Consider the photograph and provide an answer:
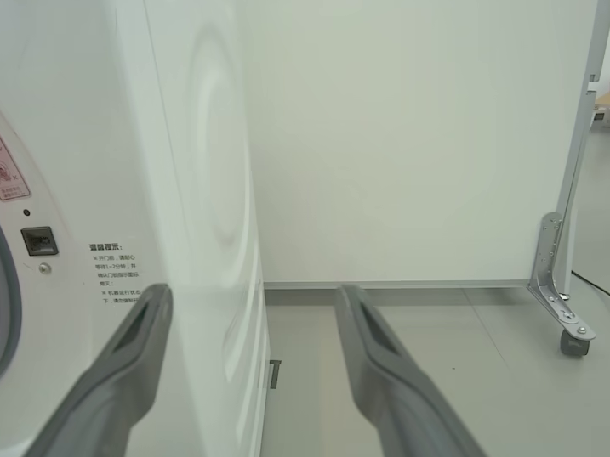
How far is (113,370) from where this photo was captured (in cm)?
7.0

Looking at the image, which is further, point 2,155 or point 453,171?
point 453,171

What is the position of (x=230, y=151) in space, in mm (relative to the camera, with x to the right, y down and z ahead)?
(-86, -90, 486)

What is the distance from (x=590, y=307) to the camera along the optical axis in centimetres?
100.3

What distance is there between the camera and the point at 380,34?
76.2 cm

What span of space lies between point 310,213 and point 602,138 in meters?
2.183

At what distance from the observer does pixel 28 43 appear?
202mm

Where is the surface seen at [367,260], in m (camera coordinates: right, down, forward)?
(0.136, 0.072, 0.955)

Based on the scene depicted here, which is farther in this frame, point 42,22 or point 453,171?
point 453,171

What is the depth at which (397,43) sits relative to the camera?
76.9cm

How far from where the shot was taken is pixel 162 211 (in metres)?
0.252

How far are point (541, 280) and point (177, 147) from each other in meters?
0.917

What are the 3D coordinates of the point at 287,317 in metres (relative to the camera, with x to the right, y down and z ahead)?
(-0.042, 0.209, 0.972)

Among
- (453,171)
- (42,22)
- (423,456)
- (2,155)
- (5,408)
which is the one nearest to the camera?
(423,456)

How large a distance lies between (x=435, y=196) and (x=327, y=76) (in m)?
0.322

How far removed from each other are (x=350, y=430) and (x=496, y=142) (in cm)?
58.7

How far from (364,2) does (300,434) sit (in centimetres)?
72.7

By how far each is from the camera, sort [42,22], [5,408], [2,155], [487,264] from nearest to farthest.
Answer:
1. [42,22]
2. [2,155]
3. [5,408]
4. [487,264]

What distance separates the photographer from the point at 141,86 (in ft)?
0.759

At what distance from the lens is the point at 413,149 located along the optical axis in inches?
33.46

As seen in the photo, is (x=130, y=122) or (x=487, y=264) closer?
(x=130, y=122)

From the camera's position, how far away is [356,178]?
34.40 inches

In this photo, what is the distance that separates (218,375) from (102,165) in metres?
0.225
